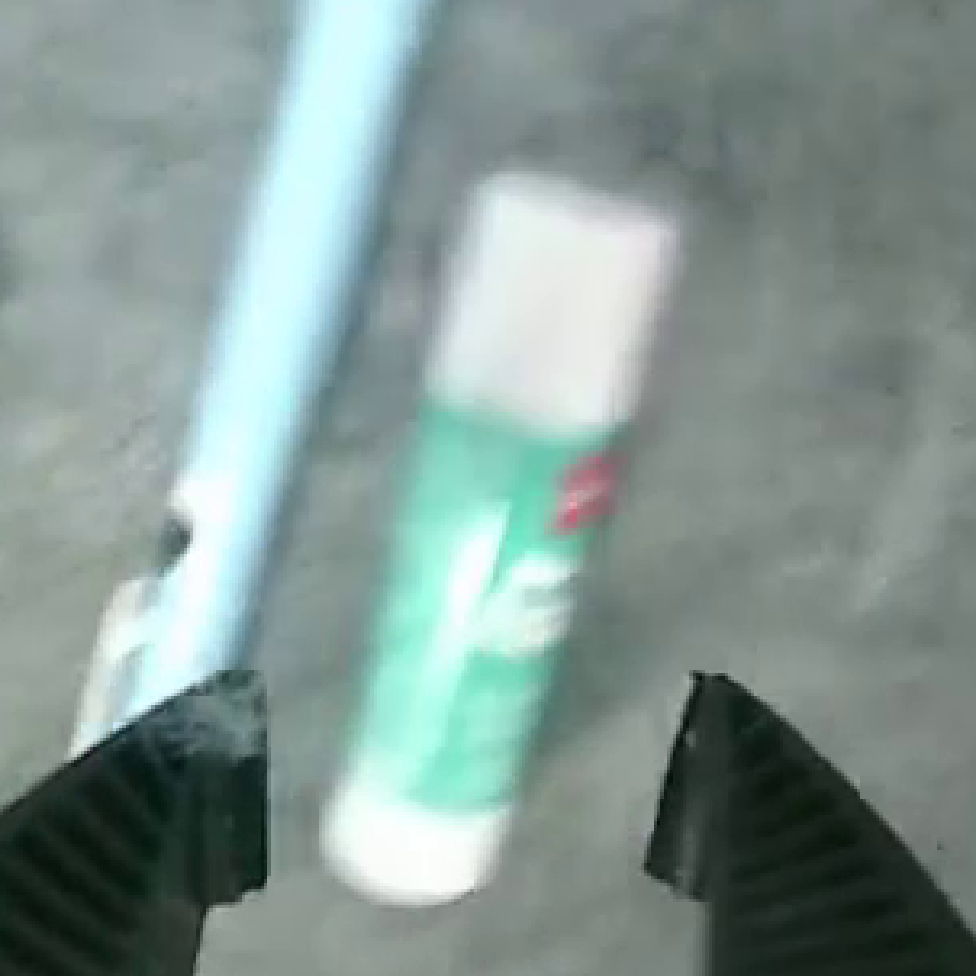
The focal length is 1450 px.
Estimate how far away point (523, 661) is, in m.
0.16
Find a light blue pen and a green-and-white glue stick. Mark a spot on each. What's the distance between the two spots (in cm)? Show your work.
Light blue pen: pixel (291, 252), depth ≈ 15.1 cm
Green-and-white glue stick: pixel (497, 542), depth ≈ 15.1 cm
Offset across the image ≈ 3.7 cm
Depth offset = 15.1 − 15.1 = 0.0 cm
Distance = √(offset across the image² + depth offset²) = √(3.7² + 0.0²) = 3.7 cm
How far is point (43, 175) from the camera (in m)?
0.15
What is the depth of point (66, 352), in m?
0.16
